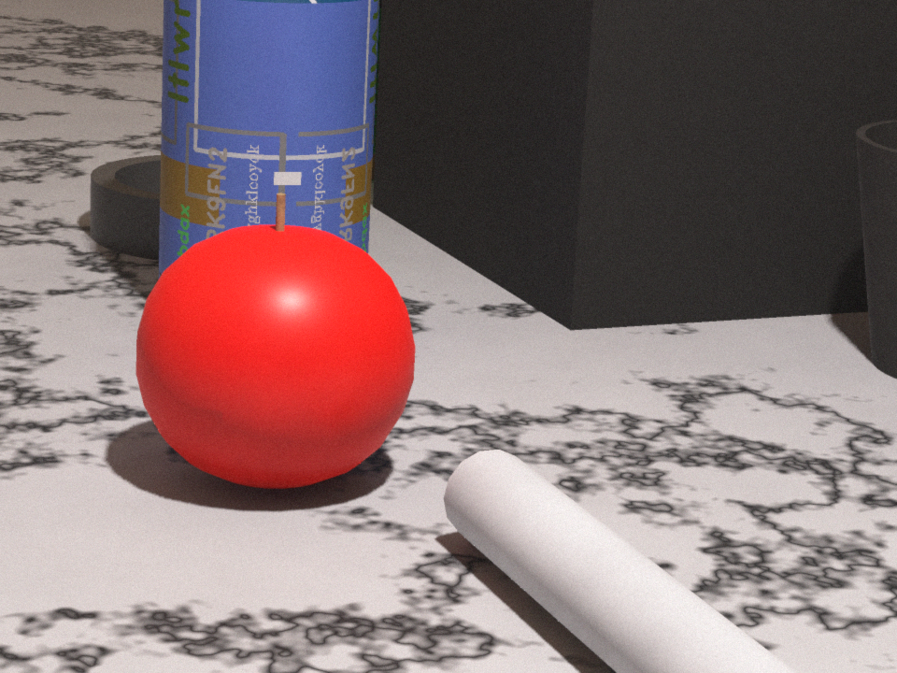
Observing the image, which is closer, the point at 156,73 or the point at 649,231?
the point at 649,231

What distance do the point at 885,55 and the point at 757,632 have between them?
1.105 ft

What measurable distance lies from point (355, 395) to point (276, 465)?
0.094 ft

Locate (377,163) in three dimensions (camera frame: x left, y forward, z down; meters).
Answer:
(0.031, 0.976, -0.075)

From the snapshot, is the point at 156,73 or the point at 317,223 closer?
the point at 317,223

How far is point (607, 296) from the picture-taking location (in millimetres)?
809

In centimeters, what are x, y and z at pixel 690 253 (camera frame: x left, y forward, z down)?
(-8.8, 81.8, -3.0)

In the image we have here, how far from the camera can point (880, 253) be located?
76.0 cm

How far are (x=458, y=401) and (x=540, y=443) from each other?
4.5 centimetres

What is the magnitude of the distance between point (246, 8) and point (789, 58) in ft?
0.656

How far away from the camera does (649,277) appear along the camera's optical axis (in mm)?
814

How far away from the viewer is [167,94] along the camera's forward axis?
2.540 feet

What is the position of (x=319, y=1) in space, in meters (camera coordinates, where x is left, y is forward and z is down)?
(0.043, 0.750, -0.111)

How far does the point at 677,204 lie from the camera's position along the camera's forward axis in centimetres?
81.0

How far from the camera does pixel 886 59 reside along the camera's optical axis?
827 millimetres

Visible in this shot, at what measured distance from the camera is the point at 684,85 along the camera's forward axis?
31.41 inches

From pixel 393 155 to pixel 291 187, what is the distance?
19.8cm

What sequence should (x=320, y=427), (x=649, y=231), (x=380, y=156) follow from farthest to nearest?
1. (x=380, y=156)
2. (x=649, y=231)
3. (x=320, y=427)

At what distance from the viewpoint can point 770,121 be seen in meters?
0.815

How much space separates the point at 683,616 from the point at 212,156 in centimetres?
32.3

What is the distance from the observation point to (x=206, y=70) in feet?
2.480

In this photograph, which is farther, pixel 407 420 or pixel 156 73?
pixel 156 73

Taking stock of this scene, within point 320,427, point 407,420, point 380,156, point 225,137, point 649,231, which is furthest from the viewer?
point 380,156
